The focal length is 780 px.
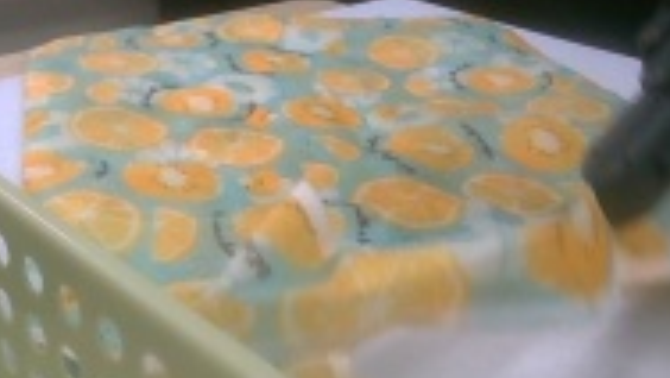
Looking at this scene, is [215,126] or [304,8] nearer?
[215,126]

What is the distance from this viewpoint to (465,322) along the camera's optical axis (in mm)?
285

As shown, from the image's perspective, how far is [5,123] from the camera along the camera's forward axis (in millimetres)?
410

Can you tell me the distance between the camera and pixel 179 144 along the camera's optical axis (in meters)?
0.396

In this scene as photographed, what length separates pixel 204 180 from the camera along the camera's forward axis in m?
0.363

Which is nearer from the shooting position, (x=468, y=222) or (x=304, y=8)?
(x=468, y=222)

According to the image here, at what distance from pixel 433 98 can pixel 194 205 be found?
0.676 feet

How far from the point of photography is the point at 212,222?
0.328 meters

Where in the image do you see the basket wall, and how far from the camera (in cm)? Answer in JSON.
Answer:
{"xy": [90, 376], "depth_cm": 16.2}

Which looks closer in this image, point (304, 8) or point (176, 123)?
point (176, 123)

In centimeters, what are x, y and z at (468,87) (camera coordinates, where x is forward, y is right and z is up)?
(51.2, 8.3, 6.4)

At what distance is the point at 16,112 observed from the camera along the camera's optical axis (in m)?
0.423

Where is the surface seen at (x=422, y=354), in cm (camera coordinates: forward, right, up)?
(27.0, 3.0, -5.8)

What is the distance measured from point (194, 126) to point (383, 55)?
0.190 meters

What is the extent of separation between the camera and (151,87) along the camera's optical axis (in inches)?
18.26

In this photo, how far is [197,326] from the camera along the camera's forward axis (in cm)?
13.8

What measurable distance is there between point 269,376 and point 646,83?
0.190 m

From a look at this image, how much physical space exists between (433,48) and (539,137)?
153 millimetres
